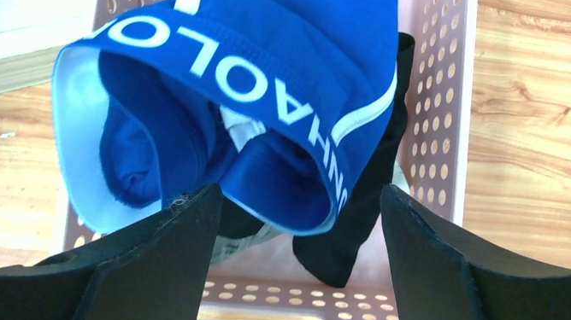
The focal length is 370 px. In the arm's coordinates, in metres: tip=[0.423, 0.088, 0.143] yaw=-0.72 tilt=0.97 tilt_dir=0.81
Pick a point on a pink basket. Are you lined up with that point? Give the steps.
Pink basket: at (259, 280)
Going straight down, the gripper lands at: (299, 192)
Offset right in the image ~ -0.026 m
Offset up in the image ~ -0.064 m
Image right, in the arm's axes = (cos(yaw), sin(yaw)) = (cos(-0.72), sin(-0.72)) = (0.752, -0.659)
Image up, in the arm's axes = (-sin(yaw), cos(yaw)) = (0.659, 0.752)
Move = offset right * image right + offset up * image up = -0.026 * (0.752, -0.659) + (-0.064) * (0.659, 0.752) = (-0.062, -0.031) m
Target = tip + move = (0.423, 0.088) + (-0.062, -0.031) = (0.361, 0.057) m
Distance to move = sqrt((-0.062)**2 + (-0.031)**2) = 0.069 m
Lined up (within 0.02 m)? 0.069 >= 0.02, so no
